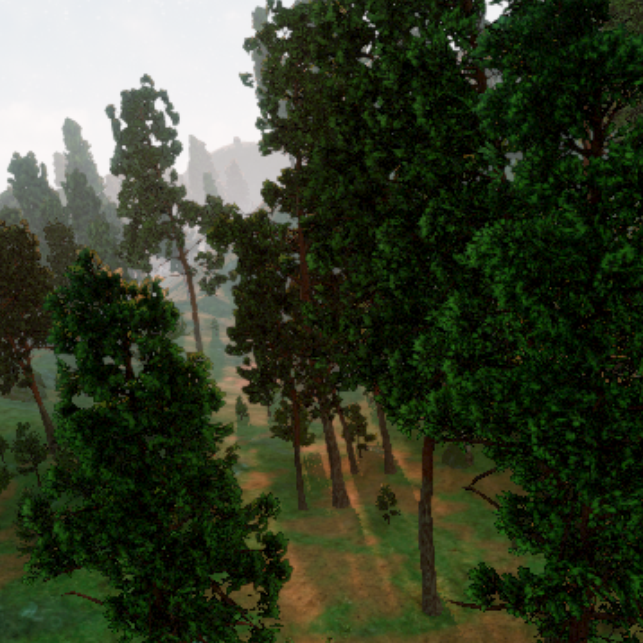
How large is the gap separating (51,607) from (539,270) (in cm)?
3633

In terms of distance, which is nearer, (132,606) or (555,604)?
(555,604)

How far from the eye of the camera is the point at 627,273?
1317 centimetres

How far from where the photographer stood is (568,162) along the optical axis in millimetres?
14366

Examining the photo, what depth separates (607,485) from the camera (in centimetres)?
1335

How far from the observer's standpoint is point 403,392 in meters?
21.9

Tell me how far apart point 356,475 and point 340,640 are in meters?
23.9

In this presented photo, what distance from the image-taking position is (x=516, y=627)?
117ft

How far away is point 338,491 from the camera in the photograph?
2026 inches

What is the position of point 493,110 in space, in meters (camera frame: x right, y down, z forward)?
(4.12, -5.14, 14.98)

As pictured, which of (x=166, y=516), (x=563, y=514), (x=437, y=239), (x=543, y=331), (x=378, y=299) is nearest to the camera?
(x=543, y=331)

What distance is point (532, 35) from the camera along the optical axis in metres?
14.0

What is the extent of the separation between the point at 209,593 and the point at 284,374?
16771 mm

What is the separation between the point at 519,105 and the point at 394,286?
1147 cm

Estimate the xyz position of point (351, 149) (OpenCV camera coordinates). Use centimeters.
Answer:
(129, -832, 2896)

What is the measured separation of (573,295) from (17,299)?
178ft

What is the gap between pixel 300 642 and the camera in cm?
3430

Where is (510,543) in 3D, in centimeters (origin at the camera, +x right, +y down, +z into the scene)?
(1440, 1724, 4519)

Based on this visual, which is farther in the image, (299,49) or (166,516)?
(299,49)

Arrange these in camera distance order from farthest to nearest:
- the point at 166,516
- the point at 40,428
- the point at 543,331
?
the point at 40,428 → the point at 166,516 → the point at 543,331

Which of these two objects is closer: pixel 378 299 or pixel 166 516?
pixel 166 516

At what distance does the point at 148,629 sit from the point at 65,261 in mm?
64986

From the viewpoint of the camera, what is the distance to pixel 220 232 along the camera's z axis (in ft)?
152
